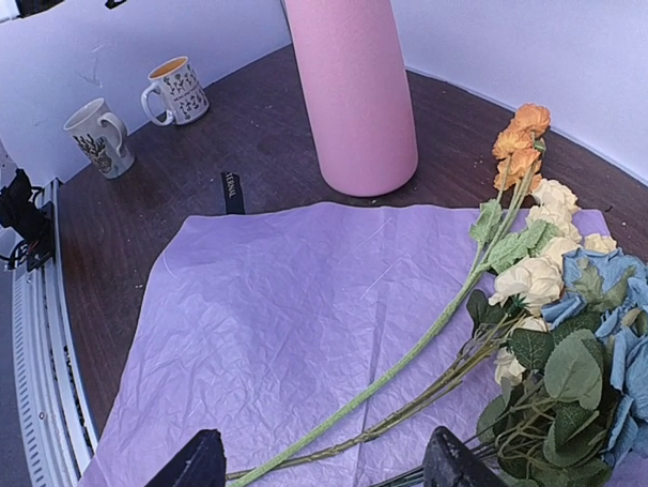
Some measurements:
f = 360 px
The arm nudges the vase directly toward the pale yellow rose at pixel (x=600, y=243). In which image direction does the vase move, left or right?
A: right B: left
A
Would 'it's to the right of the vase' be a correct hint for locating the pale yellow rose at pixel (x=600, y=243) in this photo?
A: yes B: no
A
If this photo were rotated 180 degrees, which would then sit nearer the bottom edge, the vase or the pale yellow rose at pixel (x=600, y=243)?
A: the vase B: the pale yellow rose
A
